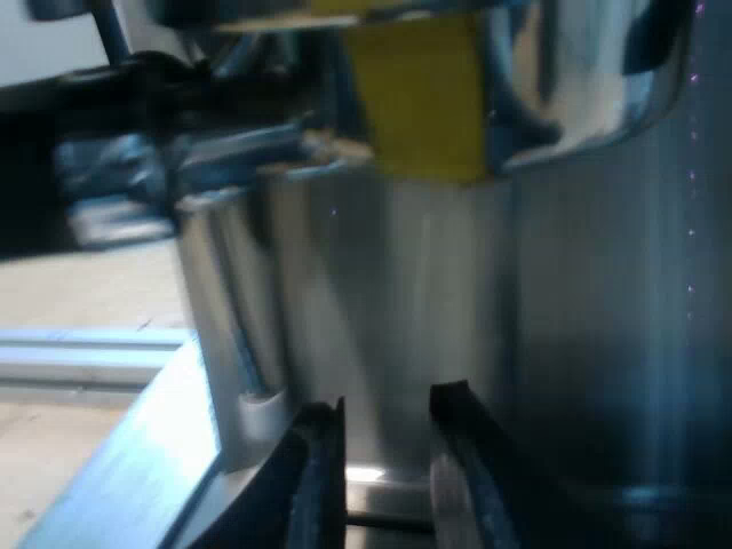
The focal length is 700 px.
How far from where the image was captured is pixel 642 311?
0.569ft

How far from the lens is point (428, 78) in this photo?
0.278ft

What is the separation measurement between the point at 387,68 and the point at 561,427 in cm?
13.9

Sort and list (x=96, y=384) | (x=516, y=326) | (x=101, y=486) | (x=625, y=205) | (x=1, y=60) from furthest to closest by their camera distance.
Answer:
(x=1, y=60) > (x=96, y=384) > (x=101, y=486) > (x=516, y=326) > (x=625, y=205)

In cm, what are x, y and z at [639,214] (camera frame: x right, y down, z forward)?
(6.0, -1.7, 16.1)

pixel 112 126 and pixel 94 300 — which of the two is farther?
pixel 94 300

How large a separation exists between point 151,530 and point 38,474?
14.6cm

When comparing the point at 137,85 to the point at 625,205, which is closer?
the point at 137,85

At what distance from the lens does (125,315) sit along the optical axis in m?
0.46

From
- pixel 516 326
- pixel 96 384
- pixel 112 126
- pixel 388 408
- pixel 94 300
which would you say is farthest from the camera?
pixel 94 300

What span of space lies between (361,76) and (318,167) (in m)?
0.01

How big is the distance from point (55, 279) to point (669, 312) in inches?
18.64

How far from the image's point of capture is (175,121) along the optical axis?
91 millimetres

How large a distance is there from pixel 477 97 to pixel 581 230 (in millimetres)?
89

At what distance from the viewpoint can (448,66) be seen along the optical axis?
0.08 meters

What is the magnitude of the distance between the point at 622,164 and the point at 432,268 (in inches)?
2.06

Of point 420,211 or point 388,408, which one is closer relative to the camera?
point 420,211

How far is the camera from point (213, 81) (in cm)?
9.3

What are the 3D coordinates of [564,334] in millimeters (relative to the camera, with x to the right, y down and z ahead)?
(49, 12, 182)

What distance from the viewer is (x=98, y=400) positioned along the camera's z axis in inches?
14.71

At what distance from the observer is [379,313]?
19.3cm

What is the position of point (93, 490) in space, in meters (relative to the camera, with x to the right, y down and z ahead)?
(-0.099, 0.071, 0.246)

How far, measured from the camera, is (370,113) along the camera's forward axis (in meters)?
0.09
